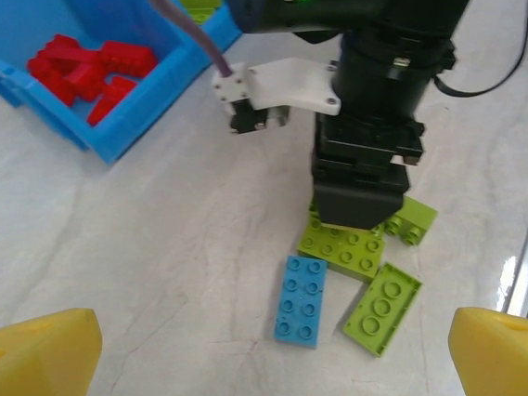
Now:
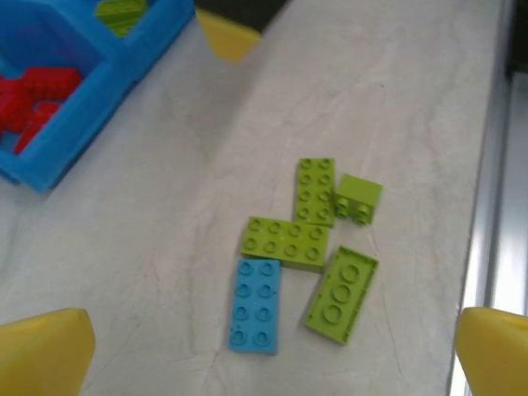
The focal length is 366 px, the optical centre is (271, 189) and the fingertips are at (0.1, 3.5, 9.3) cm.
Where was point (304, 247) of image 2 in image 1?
[359, 257]
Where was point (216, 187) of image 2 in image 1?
[271, 184]
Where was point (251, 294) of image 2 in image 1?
[298, 290]
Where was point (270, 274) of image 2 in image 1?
[318, 273]
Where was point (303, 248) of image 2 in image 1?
[358, 257]
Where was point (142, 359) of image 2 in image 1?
[185, 335]
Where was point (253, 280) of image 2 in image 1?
[301, 276]
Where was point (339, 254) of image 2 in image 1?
[383, 269]
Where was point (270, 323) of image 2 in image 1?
[314, 319]
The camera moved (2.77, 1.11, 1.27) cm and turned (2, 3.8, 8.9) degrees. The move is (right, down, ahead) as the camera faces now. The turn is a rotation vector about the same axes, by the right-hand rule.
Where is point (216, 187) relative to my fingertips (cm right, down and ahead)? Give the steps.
Same point in image 1: (271, 184)
Lens distortion: small
Corrected for the turn = (271, 184) rotated by (-2, -3.8, -8.9) degrees = (247, 199)
Parallax in x = 247 - 216 = 31 px
Pixels from centre = 247 - 271 = -24 px
Depth = (focal length · move right - pixels from centre · move ahead) / parallax = (366 · 2.77 - (-24) · 1.27) / 31 = (1013.82 - (-30.48)) / 31 = 1044.3 / 31 = 33.7 cm
Right of the camera = (x - centre x) · depth / focal length = (216 - 271) · 33.7 / 366 = -5.1 cm
Down from the camera = (y - centre y) · depth / focal length = (187 - 189) · 33.7 / 366 = -0.2 cm
From the fingertips = (right, down, depth) - fingertips = (-5.1, -0.2, 33.7) - (0.1, 3.5, 9.3) = (-5.2, -3.7, 24.4) cm
Between the fingers? no
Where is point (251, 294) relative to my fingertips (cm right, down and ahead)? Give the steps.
Same point in image 1: (298, 290)
Lens distortion: small
Corrected for the turn = (298, 290) rotated by (-2, -3.8, -8.9) degrees = (290, 300)
Parallax in x = 290 - 251 = 39 px
Pixels from centre = 290 - 271 = 19 px
Depth = (focal length · move right - pixels from centre · move ahead) / parallax = (366 · 2.77 - 19 · 1.27) / 39 = (1013.82 - 24.13) / 39 = 989.69 / 39 = 25.4 cm
Right of the camera = (x - centre x) · depth / focal length = (251 - 271) · 25.4 / 366 = -1.4 cm
Down from the camera = (y - centre y) · depth / focal length = (294 - 189) · 25.4 / 366 = 7.3 cm
From the fingertips = (right, down, depth) - fingertips = (-1.4, 7.3, 25.4) - (0.1, 3.5, 9.3) = (-1.5, 3.8, 16.1) cm
Between the fingers? no
